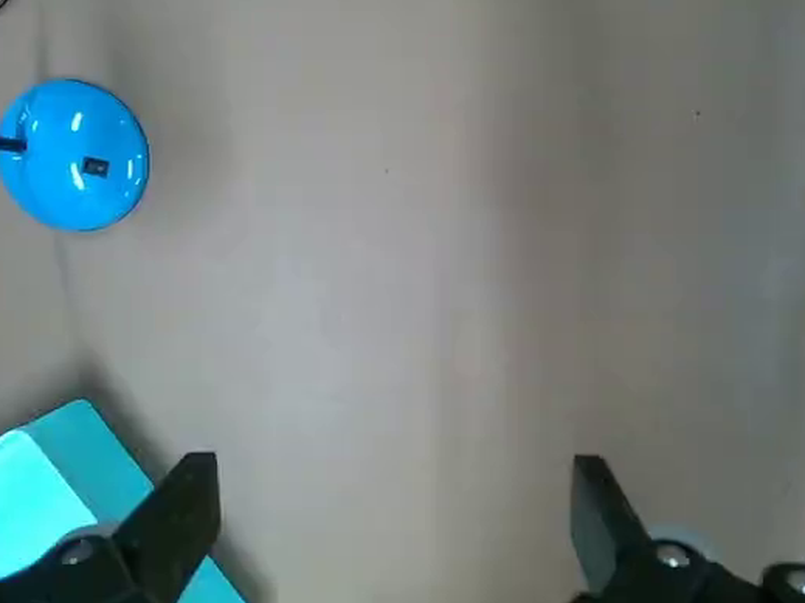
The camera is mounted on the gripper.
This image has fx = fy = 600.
Determine whether the screw seen at (802, 582) is within 4.9 cm of the end-effector fingertips. Reply YES or NO.

NO

